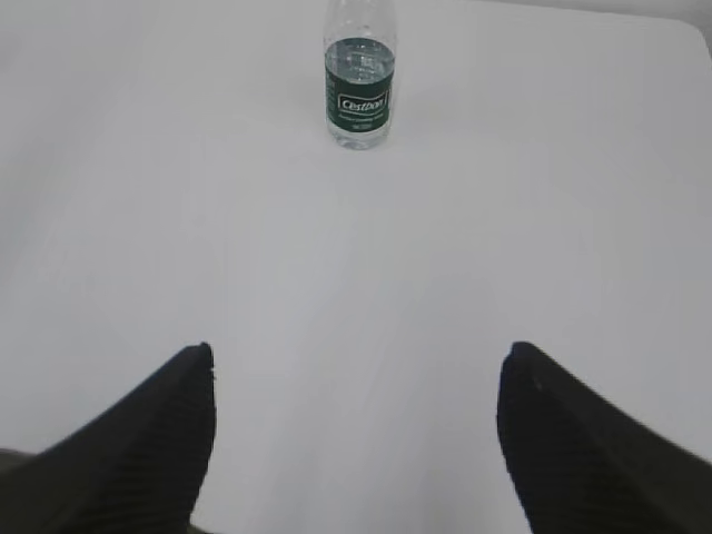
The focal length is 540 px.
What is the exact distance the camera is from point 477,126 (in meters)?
0.526

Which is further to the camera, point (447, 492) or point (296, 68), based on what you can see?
point (296, 68)

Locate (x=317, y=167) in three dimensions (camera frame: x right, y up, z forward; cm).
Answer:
(-3.7, 7.2, 49.0)

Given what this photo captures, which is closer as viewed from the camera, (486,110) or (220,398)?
(220,398)

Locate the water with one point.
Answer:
(358, 57)

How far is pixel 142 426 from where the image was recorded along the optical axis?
0.275ft

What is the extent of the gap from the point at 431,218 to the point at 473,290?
75mm

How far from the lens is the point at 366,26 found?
408mm

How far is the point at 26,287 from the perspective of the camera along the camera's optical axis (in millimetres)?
413

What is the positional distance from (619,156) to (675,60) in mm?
174

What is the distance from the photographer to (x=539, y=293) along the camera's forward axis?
0.422 metres

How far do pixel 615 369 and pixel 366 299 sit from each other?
0.184 meters

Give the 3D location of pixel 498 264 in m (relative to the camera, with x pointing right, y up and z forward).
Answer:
(0.112, -0.014, 0.437)

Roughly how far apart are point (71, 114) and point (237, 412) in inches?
13.33

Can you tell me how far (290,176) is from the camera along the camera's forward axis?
1.585 ft

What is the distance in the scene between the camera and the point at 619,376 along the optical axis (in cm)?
38.6

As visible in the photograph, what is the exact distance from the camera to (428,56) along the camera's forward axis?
1.915 feet

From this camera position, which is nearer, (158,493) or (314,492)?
(158,493)
